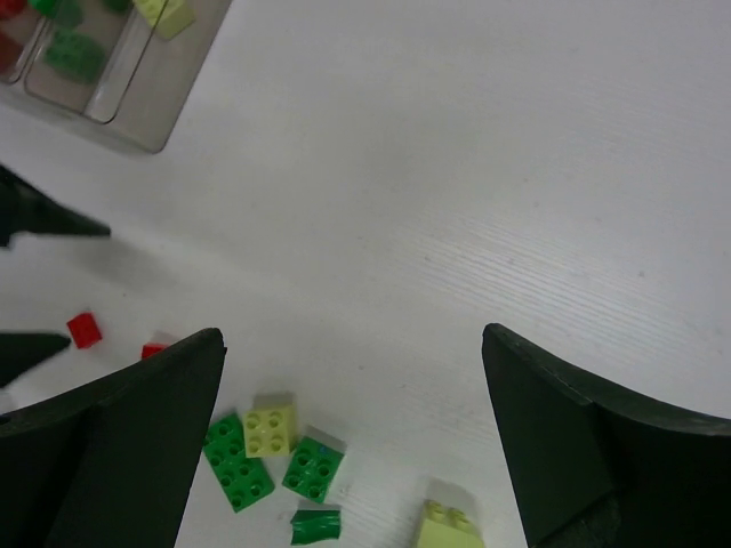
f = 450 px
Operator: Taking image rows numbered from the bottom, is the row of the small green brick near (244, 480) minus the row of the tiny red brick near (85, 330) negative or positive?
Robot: negative
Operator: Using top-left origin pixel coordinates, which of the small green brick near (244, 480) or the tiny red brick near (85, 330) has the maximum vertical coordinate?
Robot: the small green brick
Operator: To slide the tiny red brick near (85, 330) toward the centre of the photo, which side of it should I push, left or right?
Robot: left
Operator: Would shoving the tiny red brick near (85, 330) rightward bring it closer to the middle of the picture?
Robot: yes
